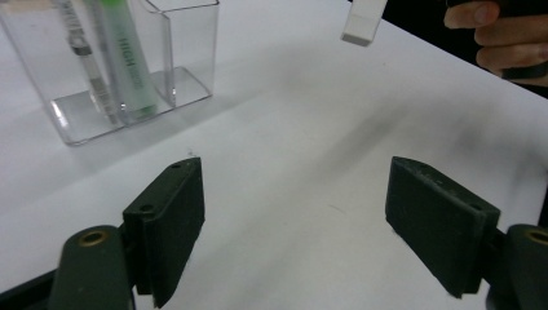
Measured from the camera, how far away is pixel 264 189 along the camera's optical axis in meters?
0.21

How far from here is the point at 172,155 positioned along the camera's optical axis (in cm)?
21.4

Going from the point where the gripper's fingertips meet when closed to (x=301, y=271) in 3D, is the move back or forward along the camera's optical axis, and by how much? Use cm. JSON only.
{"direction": "forward", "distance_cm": 6.2}

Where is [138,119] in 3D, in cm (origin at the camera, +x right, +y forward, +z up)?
(-10.9, 22.5, 2.9)

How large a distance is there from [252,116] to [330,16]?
319mm

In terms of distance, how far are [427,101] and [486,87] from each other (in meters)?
0.14

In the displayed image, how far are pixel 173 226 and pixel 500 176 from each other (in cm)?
32.7

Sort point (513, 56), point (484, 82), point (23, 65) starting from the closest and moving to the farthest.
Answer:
point (23, 65), point (513, 56), point (484, 82)

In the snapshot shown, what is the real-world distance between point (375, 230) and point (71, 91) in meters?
0.23

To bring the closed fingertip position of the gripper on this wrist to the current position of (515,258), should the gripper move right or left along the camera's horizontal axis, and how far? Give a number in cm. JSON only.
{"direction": "right", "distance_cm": 4.1}

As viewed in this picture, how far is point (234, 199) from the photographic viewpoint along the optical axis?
0.20m

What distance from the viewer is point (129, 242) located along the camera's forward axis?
0.07 metres

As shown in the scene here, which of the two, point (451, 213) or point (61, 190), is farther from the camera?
point (61, 190)

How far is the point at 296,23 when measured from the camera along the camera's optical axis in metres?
0.43

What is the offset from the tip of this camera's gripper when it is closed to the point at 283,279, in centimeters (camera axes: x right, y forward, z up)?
(-0.4, 5.6, -6.8)

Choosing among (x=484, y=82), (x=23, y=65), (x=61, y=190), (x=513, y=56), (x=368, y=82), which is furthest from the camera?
(x=484, y=82)

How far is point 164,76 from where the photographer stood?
21.4 centimetres

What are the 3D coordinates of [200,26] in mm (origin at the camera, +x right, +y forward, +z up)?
(-54, 207, 95)

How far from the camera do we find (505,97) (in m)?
0.40

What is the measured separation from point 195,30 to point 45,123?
133 mm

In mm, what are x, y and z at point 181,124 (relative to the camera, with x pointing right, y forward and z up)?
(-78, 238, 26)

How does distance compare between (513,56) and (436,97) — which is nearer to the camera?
(513,56)

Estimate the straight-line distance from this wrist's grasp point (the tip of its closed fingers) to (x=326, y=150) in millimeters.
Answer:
144

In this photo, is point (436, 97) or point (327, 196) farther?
point (436, 97)

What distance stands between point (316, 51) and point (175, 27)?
0.23m

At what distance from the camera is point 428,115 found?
32.7 cm

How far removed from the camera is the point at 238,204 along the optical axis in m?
0.20
